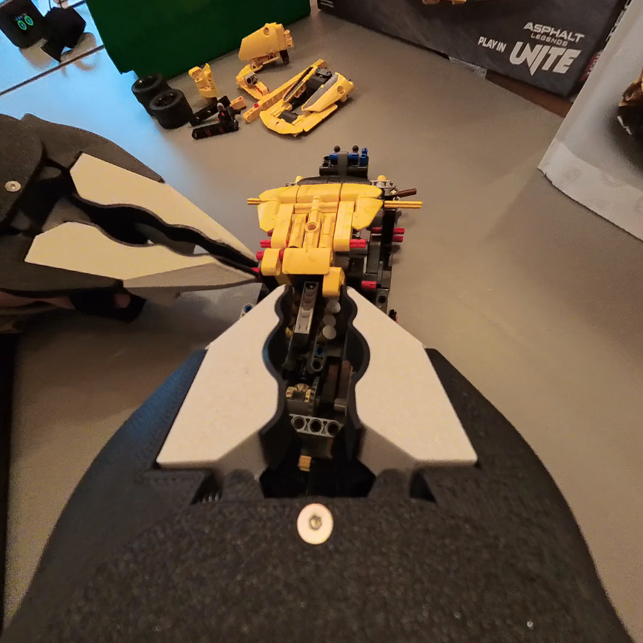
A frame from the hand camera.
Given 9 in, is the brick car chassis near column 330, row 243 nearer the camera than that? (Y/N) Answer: Y
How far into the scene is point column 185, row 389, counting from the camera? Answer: 3.2 in
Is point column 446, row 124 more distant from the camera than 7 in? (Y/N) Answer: Y
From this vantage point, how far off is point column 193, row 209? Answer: 6.3 in
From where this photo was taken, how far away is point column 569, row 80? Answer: 9.8 in
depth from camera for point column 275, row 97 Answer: 13.5 in
